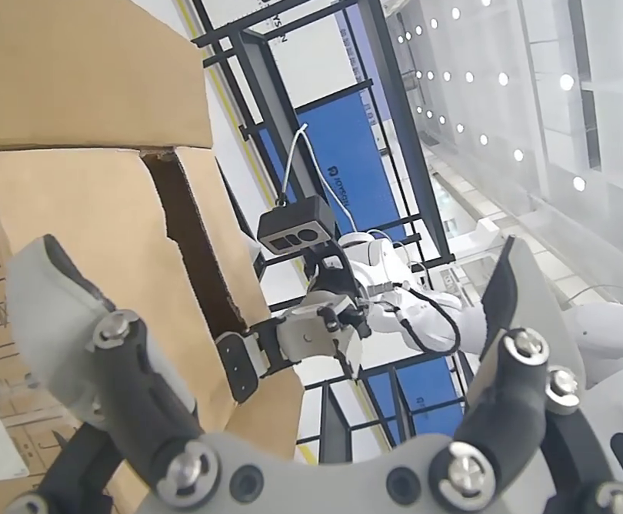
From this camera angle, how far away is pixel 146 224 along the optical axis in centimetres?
27.2

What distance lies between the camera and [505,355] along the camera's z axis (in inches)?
3.04

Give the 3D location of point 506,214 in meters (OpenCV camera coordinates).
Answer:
(3.425, -0.739, 6.245)

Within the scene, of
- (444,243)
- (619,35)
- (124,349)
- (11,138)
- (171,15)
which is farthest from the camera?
(619,35)

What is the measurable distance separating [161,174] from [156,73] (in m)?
0.092

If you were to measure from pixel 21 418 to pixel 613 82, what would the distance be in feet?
18.234

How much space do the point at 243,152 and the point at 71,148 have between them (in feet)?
9.755

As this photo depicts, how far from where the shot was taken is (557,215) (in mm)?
5482

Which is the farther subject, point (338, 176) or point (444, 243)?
point (338, 176)

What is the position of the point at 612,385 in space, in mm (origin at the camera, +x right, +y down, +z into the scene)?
(370, 160, 435)

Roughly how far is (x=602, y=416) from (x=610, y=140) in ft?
17.475

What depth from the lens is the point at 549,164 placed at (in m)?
5.285

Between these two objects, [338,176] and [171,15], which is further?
[338,176]

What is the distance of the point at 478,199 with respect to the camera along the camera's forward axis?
6521 millimetres

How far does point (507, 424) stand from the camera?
0.224 feet

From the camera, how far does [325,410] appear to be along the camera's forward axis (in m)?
1.749

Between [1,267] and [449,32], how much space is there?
7273 millimetres

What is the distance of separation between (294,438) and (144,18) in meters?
0.449

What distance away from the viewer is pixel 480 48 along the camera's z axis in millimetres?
5428

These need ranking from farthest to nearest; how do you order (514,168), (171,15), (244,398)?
(514,168) > (171,15) > (244,398)

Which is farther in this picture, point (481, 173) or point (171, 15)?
point (481, 173)

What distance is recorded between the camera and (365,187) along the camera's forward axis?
3113 millimetres

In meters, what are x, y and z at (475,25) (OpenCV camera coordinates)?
(2.585, -3.639, 5.303)
